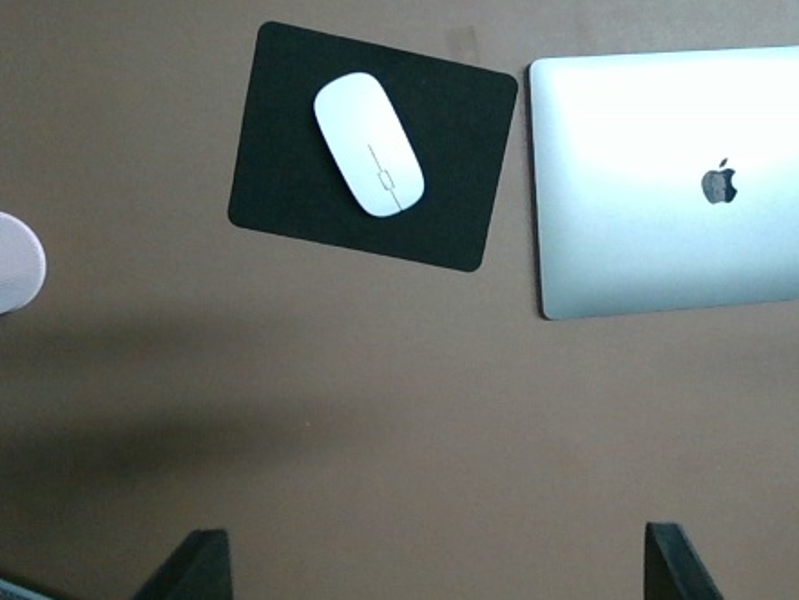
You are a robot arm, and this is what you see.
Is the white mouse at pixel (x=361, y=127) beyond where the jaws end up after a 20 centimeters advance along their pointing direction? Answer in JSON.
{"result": true}
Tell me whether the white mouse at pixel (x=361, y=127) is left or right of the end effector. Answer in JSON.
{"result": "left"}
